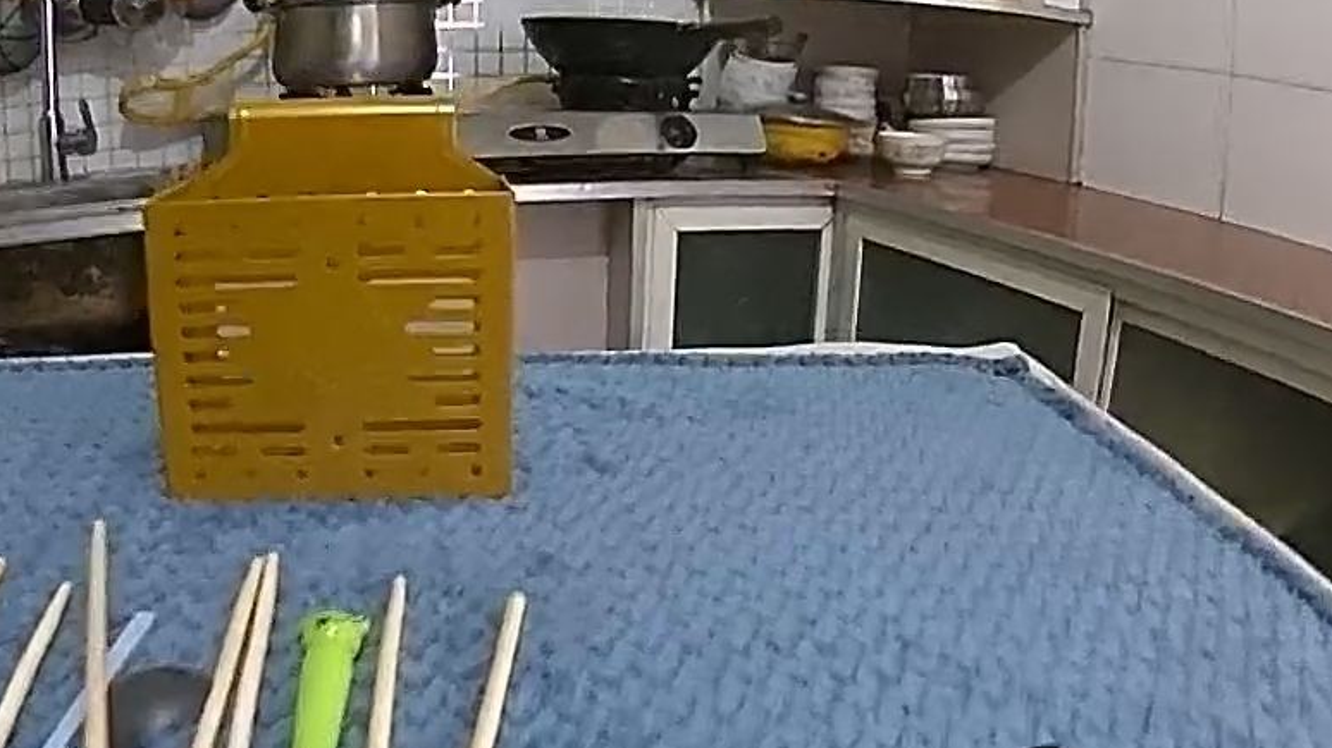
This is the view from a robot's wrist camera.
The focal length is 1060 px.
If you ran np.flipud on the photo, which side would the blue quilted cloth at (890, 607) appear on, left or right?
right

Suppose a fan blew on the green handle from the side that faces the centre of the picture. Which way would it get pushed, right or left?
left

